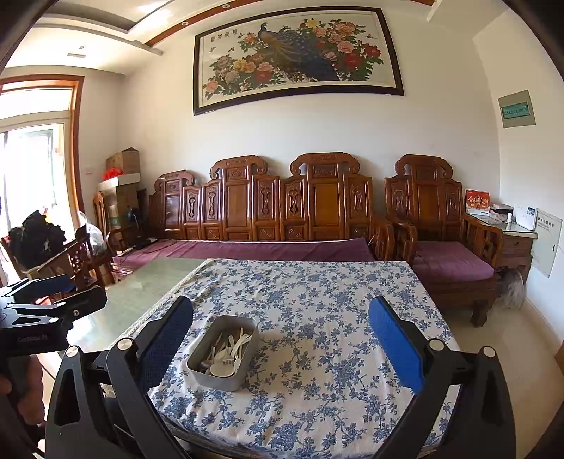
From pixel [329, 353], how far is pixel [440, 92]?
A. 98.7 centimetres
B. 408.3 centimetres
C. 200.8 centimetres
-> C
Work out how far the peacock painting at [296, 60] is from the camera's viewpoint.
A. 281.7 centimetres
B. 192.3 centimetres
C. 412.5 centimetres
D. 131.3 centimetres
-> D
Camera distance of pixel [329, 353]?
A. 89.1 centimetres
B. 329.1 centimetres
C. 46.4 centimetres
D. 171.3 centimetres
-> C
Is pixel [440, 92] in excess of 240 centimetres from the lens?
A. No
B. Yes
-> A
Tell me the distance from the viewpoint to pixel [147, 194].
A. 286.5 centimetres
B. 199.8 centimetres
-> B
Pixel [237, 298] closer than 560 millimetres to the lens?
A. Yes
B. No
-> B
